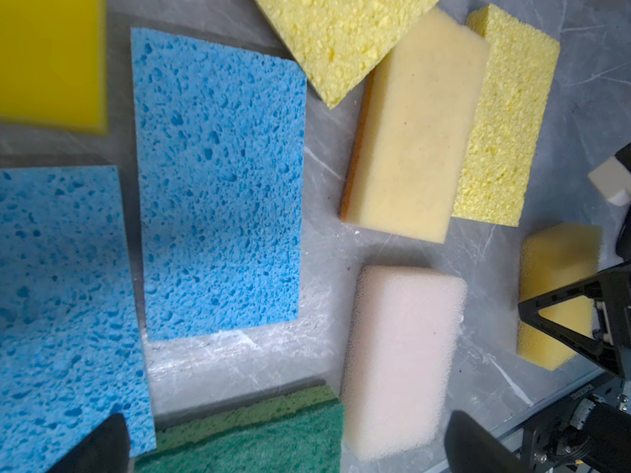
Input: The dark green sponge at (243,464) is the target. Which way does the tan sponge at (414,132) have to move in the image to reach it, right or left?
Output: left
Input: Which direction, right or left, gets the cream-pink sponge at (403,358) over to the dark green sponge at (243,464)?
Output: left
Input: If you start at the cream-pink sponge at (403,358) and move toward the dark green sponge at (243,464) in the picture, do you go down or up?
Output: down
Input: In the displayed image, does the tan sponge at (414,132) lie down or up relative to the cream-pink sponge at (403,358)?
Output: up
